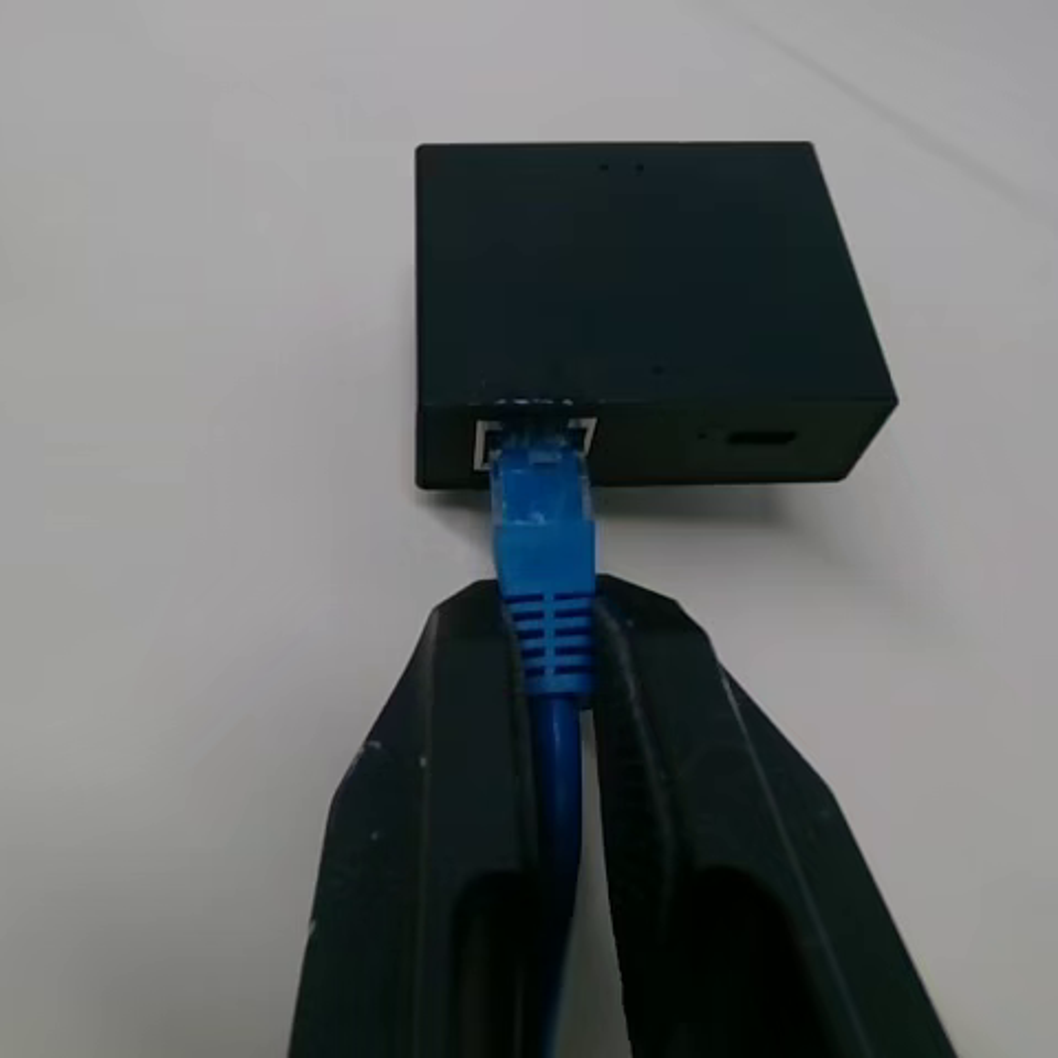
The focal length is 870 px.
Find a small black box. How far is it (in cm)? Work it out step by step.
Pixel: (660, 296)
Edges: (417, 317), (867, 311)
Size in the image = sqrt((867 - 417)^2 + (317 - 311)^2) = 450 px
Real size ≈ 5.3 cm
Depth = focal length * real size / size in the image = 870 * 5.3 / 450 = 10.2 cm
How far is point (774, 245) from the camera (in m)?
0.105
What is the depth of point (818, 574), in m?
0.117
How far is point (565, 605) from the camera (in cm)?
9.2
